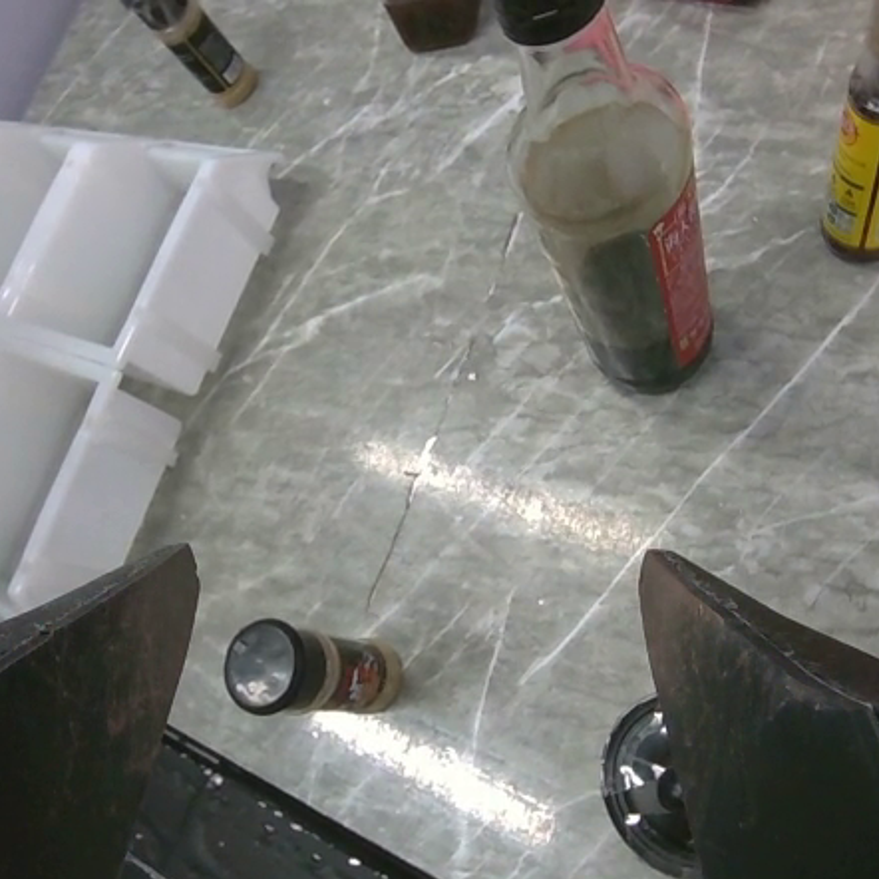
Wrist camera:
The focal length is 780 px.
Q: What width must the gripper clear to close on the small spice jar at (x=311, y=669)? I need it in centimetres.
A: 3.6 cm
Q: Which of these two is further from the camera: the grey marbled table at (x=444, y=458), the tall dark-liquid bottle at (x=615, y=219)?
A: the grey marbled table
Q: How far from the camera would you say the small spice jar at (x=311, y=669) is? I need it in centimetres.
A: 33.5 cm
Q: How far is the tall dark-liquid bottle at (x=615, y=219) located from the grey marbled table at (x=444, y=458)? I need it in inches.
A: 8.0 in
